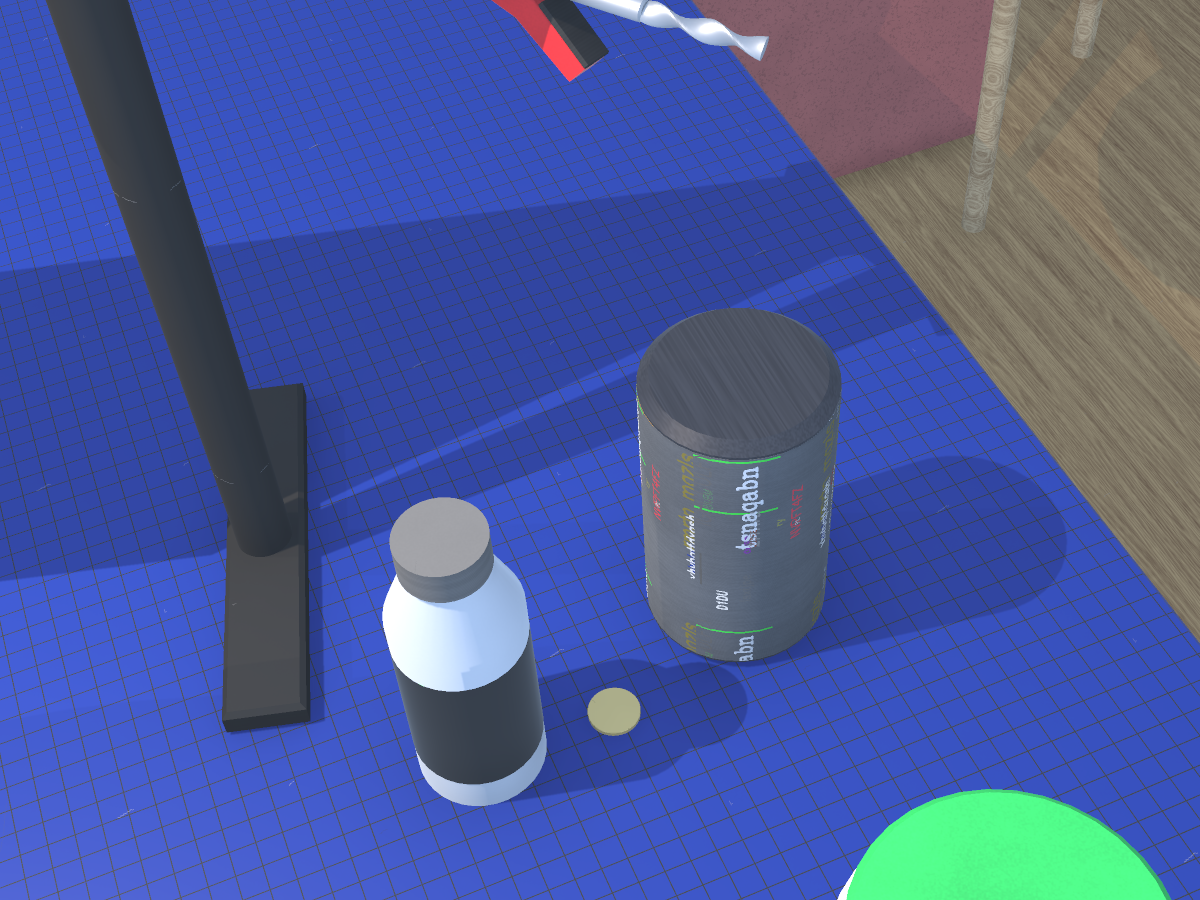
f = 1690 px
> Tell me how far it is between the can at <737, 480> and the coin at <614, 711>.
12 cm.
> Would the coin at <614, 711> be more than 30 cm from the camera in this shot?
Yes.
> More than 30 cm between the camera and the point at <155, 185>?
Yes.
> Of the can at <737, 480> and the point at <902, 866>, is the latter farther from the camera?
No.
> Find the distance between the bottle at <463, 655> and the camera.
51 cm.
